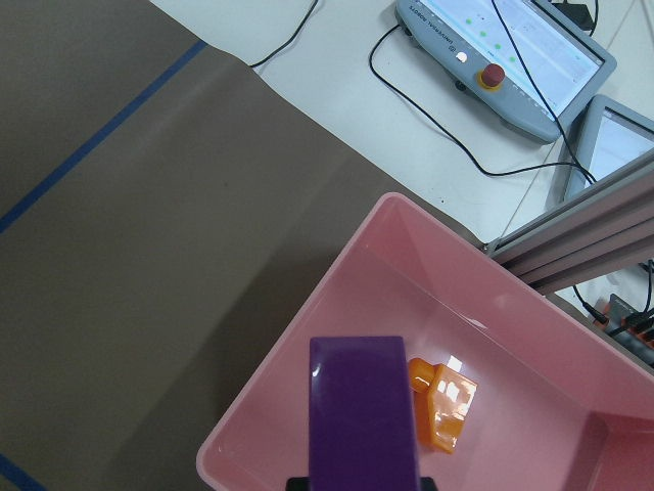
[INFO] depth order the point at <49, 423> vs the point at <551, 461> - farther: The point at <551, 461>.
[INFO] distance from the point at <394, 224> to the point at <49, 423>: 31.5 centimeters.
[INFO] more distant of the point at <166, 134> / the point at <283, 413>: The point at <166, 134>.
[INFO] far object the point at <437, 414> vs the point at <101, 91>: The point at <101, 91>.
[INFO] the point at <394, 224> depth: 40.5 centimeters.
